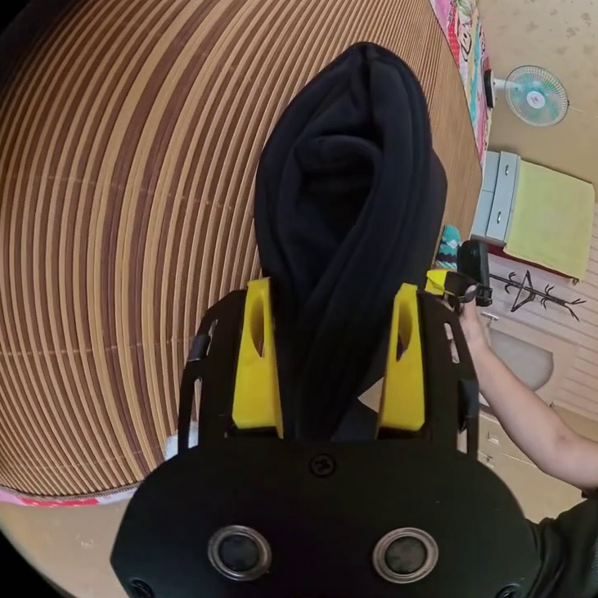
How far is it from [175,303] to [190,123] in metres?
0.136

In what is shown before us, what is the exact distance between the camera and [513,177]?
1.261 m

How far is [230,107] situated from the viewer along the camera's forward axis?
136 millimetres

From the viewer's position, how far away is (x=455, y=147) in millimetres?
471

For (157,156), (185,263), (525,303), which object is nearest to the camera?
(157,156)

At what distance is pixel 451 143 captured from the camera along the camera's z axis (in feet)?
1.451

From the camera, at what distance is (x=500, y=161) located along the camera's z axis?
1315 mm

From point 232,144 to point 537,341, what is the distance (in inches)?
117.48

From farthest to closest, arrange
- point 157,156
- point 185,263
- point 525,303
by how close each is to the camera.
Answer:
point 525,303, point 185,263, point 157,156

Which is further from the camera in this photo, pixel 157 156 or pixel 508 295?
pixel 508 295

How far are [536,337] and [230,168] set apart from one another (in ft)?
9.702

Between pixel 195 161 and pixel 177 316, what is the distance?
12.1 cm

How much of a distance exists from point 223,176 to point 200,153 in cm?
2.7

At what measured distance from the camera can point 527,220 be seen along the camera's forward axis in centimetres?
131.1

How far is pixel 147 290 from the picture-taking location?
0.156 m

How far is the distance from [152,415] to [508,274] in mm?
2716

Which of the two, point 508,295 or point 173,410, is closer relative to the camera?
point 173,410

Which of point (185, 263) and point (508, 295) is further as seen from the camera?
point (508, 295)

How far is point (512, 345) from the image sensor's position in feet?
5.870

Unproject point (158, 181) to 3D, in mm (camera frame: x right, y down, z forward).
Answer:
(-100, -78, 131)

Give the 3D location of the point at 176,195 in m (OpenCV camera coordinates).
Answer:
(-0.091, -0.072, 0.145)

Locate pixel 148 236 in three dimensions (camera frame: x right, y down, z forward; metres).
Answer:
(-0.109, -0.042, 0.143)

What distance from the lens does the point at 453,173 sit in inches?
20.29
